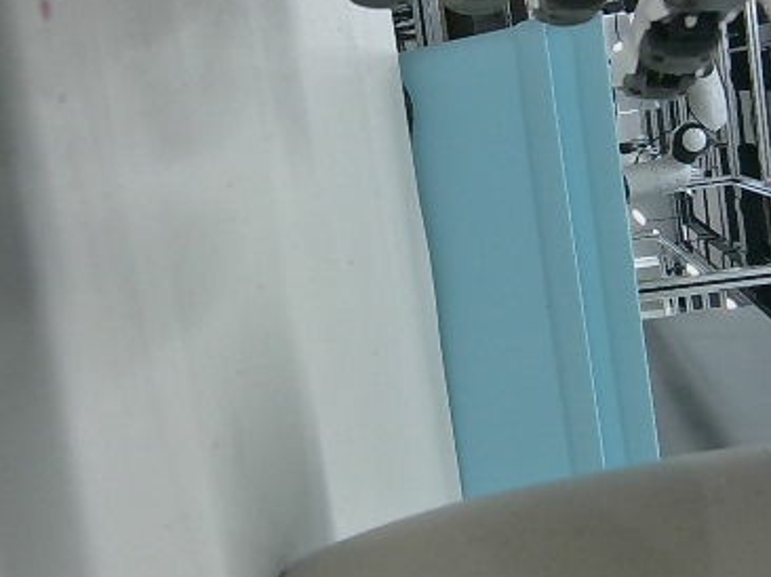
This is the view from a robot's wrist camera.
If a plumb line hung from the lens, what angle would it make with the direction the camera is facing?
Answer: About 81 deg.
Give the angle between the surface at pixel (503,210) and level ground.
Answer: About 89 deg.
